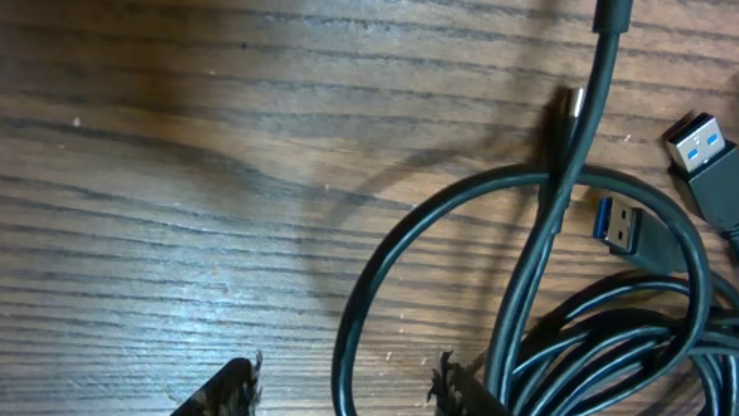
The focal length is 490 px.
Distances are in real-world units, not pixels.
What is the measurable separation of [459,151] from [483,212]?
0.81 inches

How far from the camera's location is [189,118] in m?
0.102

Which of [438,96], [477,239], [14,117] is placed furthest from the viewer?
[477,239]

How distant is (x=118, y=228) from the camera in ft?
0.354

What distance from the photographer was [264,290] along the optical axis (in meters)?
0.126

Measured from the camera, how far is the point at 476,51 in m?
0.112

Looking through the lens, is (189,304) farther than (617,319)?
No

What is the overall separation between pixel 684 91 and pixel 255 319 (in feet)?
0.428

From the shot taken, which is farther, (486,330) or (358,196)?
(486,330)

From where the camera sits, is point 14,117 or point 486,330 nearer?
point 14,117

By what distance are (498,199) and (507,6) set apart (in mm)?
48

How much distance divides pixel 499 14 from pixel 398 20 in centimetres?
2.4

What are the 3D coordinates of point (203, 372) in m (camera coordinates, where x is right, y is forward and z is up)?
(-0.046, 0.132, -0.046)

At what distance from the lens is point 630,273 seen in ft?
0.517

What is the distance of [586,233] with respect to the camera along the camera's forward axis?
14.6 cm

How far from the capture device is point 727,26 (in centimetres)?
12.7

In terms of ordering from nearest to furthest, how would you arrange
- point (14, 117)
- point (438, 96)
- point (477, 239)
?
point (14, 117) < point (438, 96) < point (477, 239)

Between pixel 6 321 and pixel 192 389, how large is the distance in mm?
50

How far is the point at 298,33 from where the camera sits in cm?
10.0

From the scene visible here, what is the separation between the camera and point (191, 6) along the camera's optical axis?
92mm

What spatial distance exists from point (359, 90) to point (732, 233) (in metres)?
0.127

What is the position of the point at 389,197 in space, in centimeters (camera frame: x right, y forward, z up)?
(0.5, 12.3, 0.3)

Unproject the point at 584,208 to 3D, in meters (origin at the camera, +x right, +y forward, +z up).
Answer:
(0.062, 0.141, 0.000)
